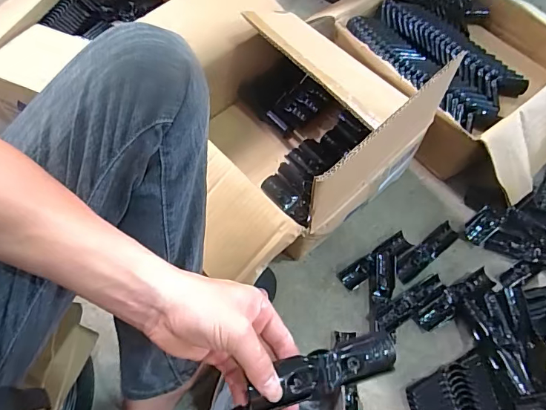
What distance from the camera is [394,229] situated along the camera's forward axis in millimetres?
684

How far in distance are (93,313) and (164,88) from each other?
408 millimetres

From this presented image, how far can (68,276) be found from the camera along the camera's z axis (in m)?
0.320

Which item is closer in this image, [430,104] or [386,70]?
[430,104]

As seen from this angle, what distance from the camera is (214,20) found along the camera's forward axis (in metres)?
0.667

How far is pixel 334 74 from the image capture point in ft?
2.234

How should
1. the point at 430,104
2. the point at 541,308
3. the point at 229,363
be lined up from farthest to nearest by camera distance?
the point at 541,308 → the point at 430,104 → the point at 229,363

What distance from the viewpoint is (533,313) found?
2.006ft

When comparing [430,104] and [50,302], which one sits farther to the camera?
[430,104]

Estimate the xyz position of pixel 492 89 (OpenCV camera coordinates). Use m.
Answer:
(0.363, -0.192, 0.682)

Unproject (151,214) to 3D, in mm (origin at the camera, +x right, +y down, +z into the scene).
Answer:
(-119, 9, 402)

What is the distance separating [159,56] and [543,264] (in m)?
0.647

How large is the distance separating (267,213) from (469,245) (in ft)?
1.145

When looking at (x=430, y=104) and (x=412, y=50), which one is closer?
(x=430, y=104)

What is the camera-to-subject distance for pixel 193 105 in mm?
379

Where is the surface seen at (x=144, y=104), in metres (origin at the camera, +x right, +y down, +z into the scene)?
(-0.111, -0.087, 0.347)

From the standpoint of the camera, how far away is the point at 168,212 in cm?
40.1

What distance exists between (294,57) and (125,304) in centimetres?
42.1

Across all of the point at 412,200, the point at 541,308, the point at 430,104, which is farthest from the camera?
the point at 412,200

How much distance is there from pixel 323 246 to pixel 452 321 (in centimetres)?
21.5

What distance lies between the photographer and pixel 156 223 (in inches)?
16.00

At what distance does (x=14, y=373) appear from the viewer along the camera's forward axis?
37.0 cm

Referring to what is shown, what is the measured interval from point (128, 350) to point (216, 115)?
0.469 metres
